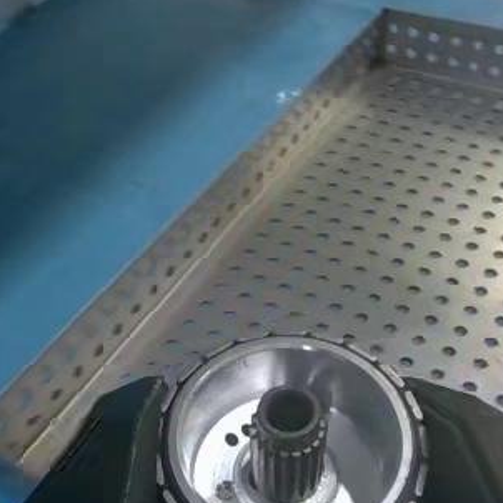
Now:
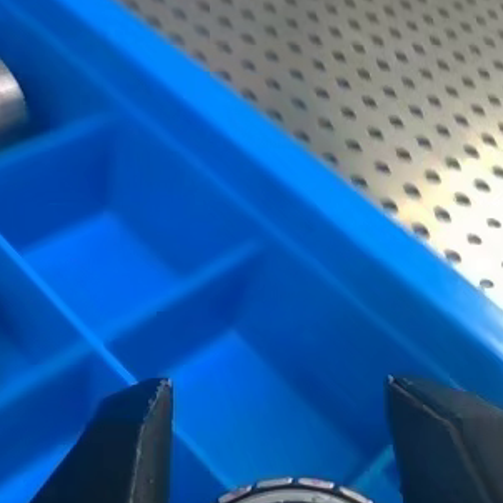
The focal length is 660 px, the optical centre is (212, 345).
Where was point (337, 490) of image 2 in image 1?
on the gripper
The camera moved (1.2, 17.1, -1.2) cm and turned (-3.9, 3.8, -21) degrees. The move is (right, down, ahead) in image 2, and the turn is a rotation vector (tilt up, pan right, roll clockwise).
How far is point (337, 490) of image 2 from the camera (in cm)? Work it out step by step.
In image 1: it moves with the camera, so can't triangulate
Depth by eye ≈ 9.3 cm
